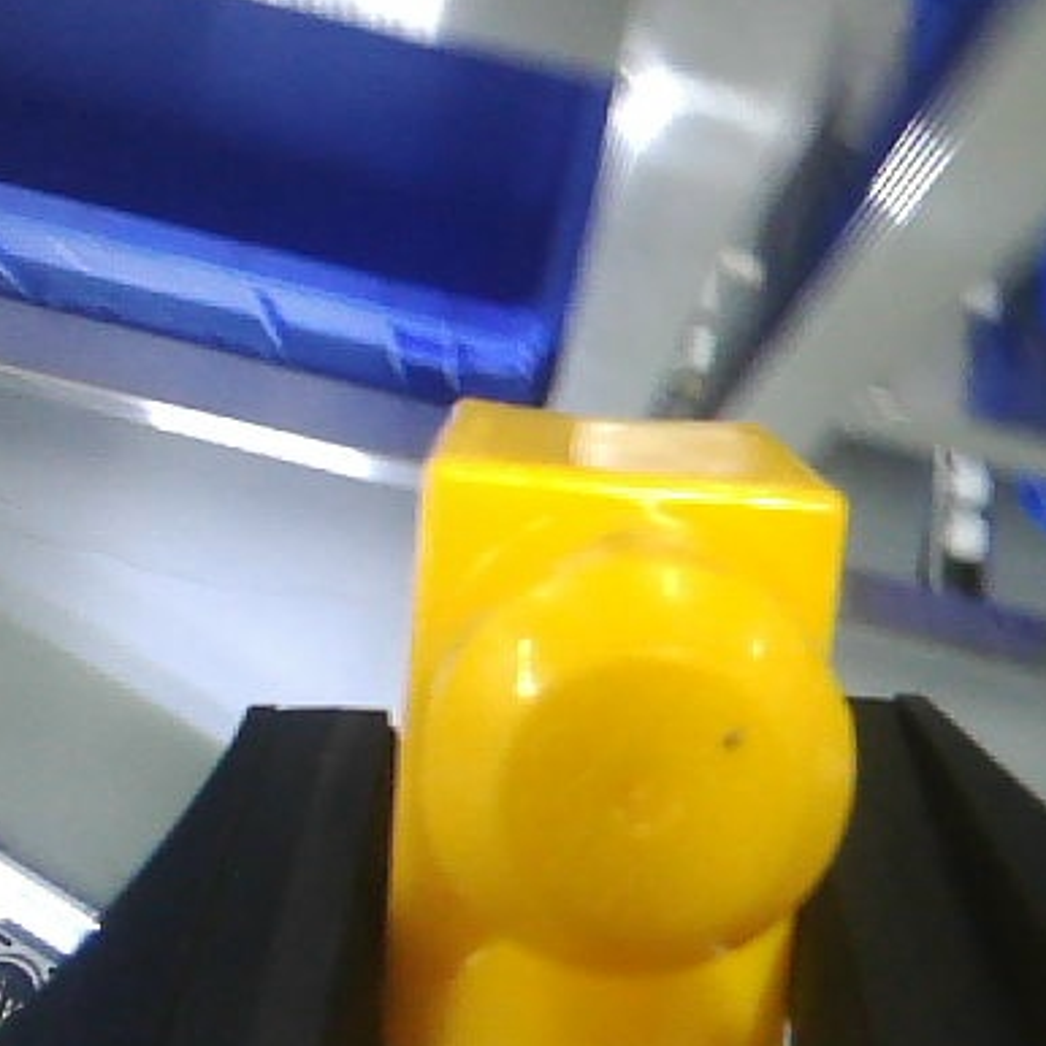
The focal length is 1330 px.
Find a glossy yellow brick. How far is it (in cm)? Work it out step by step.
Position in the image: (627, 762)
Opposite edges: (397, 767), (851, 799)
Span in the image = √((851 − 397)² + (799 − 767)²) = 455 px
True span ≈ 3.0 cm
Distance from the camera = focal length × true span ÷ span in the image = 1330 × 3.0 ÷ 455 = 8.8 cm
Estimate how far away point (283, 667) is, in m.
1.043
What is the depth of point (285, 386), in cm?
71.4
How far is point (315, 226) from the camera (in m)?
0.846
